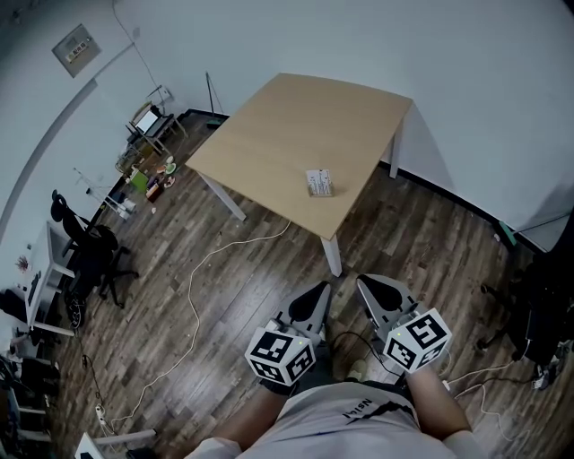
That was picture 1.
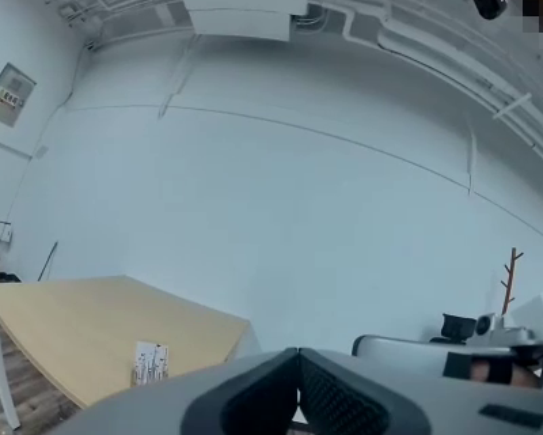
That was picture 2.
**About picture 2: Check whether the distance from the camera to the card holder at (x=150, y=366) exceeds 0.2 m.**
yes

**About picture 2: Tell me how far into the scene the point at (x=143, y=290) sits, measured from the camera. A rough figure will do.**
1.2 m

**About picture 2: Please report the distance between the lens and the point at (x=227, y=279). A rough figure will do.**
1.3 m

